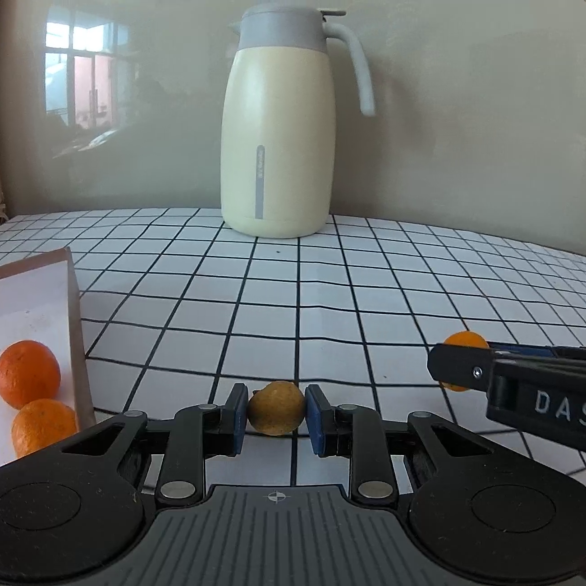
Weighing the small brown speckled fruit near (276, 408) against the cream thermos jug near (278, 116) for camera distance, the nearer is the small brown speckled fruit.
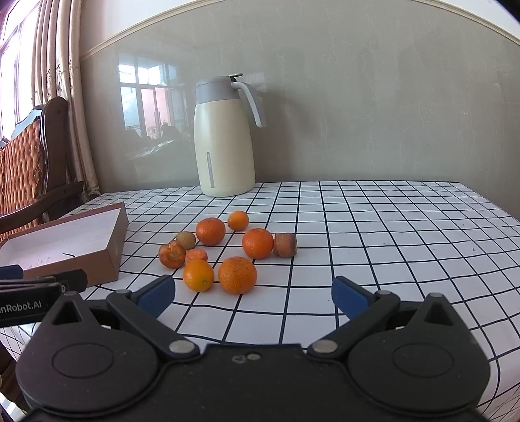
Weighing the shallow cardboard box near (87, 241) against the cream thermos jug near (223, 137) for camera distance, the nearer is the shallow cardboard box.
